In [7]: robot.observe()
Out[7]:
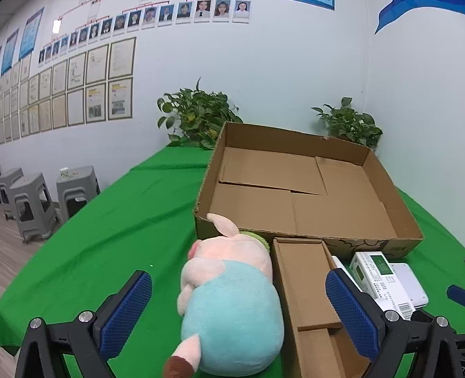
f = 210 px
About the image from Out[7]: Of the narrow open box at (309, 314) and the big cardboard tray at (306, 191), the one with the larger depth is the big cardboard tray.
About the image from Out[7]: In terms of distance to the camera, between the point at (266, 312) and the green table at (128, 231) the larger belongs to the green table at (128, 231).
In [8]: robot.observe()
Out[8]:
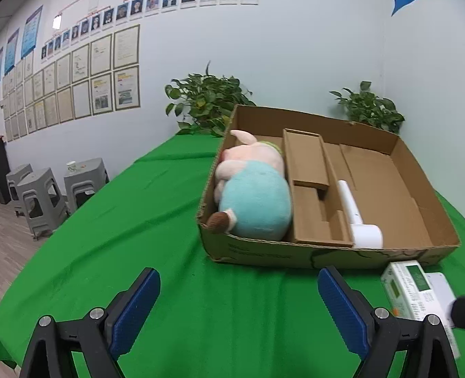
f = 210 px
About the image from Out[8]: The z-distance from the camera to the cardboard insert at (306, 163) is 0.364 m.
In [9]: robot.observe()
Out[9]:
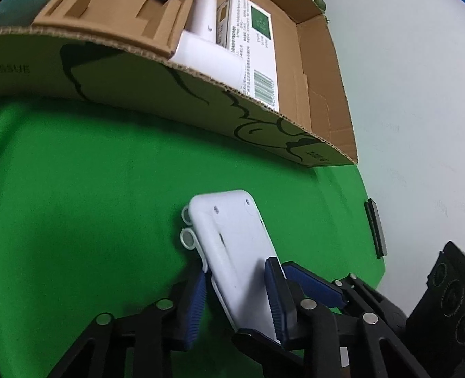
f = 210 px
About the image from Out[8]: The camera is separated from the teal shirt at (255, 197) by 0.245 m.
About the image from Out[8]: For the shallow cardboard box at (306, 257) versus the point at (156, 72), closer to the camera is the shallow cardboard box at (306, 257).
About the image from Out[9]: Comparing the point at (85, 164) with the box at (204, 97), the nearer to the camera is the point at (85, 164).
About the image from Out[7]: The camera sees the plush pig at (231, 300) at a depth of 0.166 m.
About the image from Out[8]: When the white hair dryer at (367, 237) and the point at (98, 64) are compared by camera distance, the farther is the point at (98, 64).
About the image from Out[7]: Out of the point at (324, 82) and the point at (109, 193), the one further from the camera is the point at (324, 82).
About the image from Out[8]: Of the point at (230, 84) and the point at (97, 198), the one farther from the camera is the point at (230, 84).
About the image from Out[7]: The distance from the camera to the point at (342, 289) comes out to 0.081 m.
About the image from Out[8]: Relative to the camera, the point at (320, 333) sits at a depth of 0.184 m.
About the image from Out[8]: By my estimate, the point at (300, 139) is 0.404 m from the camera.
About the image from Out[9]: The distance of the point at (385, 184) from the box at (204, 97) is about 0.655 m.
